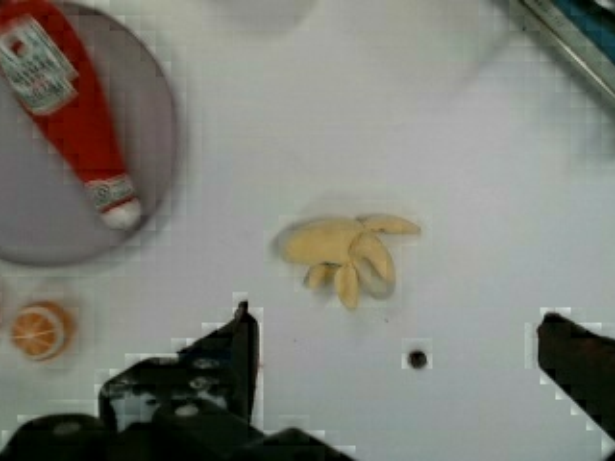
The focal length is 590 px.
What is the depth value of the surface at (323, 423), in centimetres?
approx. 53.0 centimetres
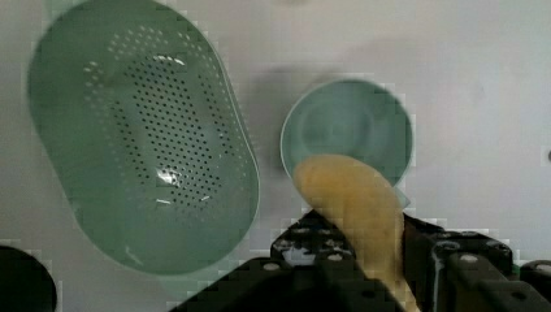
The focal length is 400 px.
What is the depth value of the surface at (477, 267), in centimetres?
approx. 11.0 centimetres
